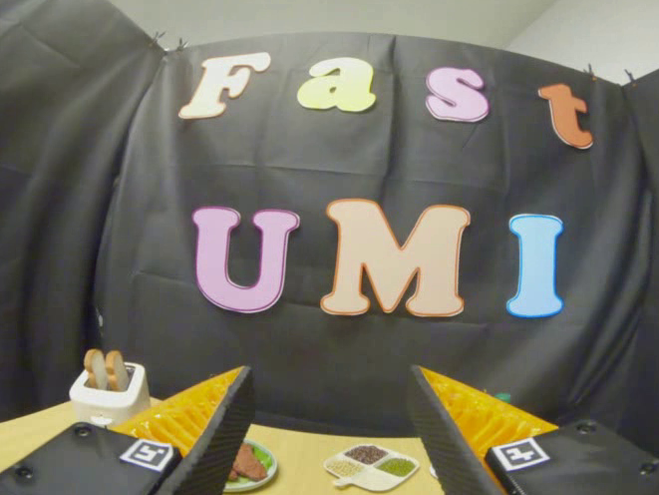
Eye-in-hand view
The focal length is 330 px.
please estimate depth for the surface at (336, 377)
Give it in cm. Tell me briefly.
Close to 79.0cm.
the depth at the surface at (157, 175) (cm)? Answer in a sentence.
I'd estimate 92.4cm.
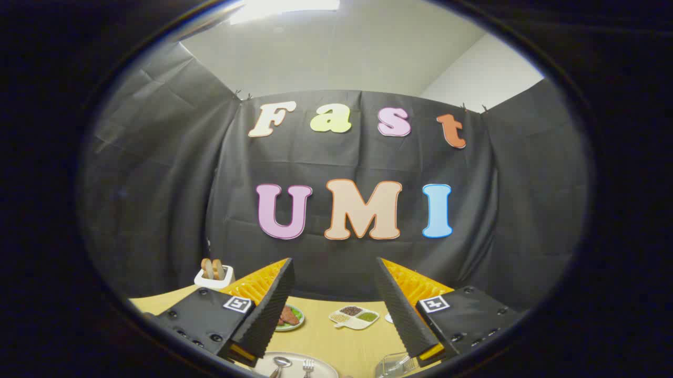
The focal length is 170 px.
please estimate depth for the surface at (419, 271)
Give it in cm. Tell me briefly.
Close to 73.2cm.
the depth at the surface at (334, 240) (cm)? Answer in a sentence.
I'd estimate 80.8cm.
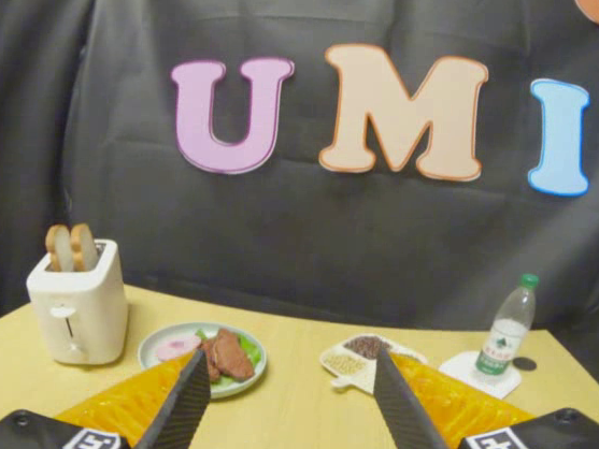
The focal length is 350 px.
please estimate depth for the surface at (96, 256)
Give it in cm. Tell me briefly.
Close to 52.9cm.
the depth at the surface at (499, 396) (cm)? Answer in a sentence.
I'd estimate 45.3cm.
